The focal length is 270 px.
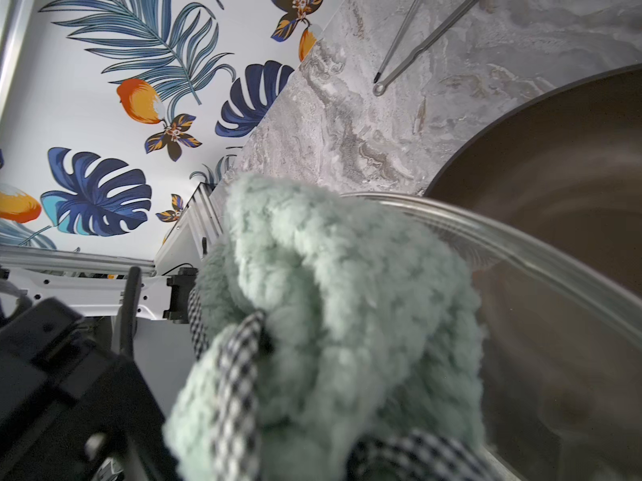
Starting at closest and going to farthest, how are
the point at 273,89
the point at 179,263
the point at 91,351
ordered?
the point at 91,351, the point at 273,89, the point at 179,263

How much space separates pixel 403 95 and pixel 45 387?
18.21 inches

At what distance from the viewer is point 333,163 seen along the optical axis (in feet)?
1.505

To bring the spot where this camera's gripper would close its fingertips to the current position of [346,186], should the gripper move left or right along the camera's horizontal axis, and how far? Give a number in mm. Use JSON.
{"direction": "right", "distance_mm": 48}

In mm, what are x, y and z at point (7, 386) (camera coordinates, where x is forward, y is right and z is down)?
(64, -83, 36)

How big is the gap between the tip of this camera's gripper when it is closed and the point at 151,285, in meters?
0.401

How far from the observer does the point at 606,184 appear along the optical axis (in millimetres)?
270

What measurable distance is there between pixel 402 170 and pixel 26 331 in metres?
0.399

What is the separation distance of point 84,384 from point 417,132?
1.377ft

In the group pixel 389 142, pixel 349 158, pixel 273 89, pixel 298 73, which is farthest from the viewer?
pixel 273 89

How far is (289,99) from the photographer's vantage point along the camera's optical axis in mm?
539

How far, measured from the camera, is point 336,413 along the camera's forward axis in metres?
0.063

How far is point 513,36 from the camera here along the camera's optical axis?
0.350m

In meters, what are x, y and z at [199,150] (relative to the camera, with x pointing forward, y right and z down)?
(0.612, -0.291, -0.201)

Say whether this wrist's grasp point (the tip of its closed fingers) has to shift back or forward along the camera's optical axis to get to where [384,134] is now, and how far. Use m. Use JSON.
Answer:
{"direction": "forward", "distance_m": 0.323}

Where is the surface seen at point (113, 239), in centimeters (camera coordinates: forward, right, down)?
(64.8, -54.1, -0.3)

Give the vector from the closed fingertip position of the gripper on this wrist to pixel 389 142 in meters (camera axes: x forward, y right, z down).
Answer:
(0.316, 0.109, -0.185)

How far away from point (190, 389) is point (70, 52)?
0.575m

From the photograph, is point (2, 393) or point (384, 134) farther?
point (384, 134)

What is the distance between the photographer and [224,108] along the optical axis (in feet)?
1.886

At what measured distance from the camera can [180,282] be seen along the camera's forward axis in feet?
1.424

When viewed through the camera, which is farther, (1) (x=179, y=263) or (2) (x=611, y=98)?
(1) (x=179, y=263)

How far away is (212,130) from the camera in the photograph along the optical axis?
594 mm

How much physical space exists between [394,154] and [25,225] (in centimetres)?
74.7

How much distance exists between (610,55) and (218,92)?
577mm

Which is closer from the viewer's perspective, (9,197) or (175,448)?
(175,448)

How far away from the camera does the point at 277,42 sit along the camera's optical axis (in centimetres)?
54.2
